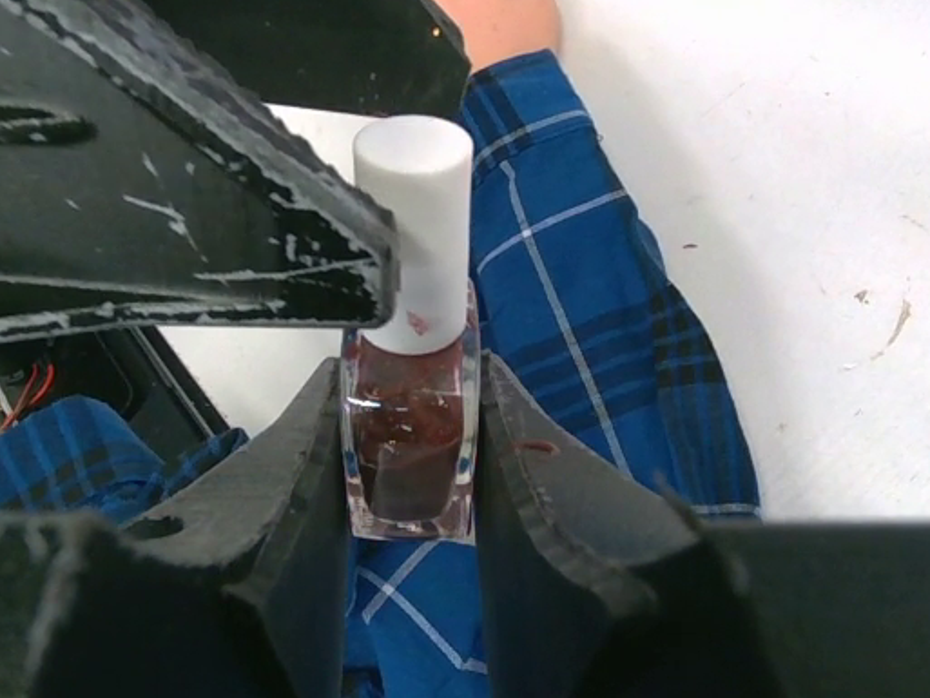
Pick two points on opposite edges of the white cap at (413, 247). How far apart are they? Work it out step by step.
Actual span ≈ 3.3 cm
Edge pixels: (413, 116), (413, 354)
Apparent span = 354 - 116 = 238 px
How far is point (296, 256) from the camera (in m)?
0.080
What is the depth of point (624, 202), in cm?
30.6
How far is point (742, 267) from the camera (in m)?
0.324
